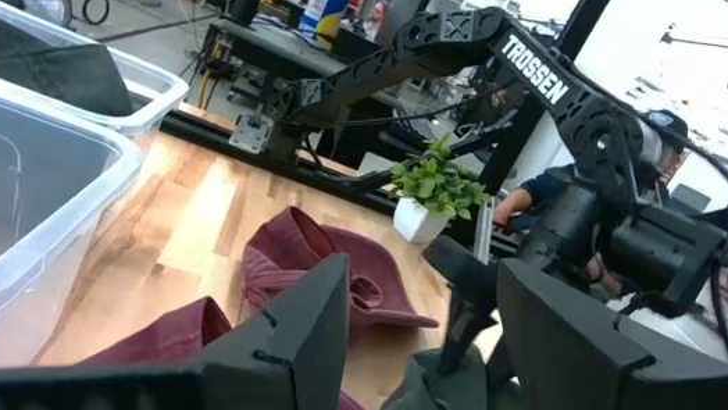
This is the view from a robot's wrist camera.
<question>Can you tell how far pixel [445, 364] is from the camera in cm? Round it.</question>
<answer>About 38 cm</answer>
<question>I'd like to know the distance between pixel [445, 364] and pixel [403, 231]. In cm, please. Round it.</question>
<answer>About 37 cm</answer>
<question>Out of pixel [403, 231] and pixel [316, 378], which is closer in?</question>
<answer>Pixel [316, 378]</answer>
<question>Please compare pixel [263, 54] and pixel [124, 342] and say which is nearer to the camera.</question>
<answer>Pixel [124, 342]</answer>
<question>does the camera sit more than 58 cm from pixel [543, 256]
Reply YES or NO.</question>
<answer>NO</answer>
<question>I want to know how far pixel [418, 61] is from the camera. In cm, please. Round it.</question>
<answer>About 53 cm</answer>
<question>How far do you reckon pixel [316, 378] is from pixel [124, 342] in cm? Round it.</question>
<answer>About 30 cm</answer>
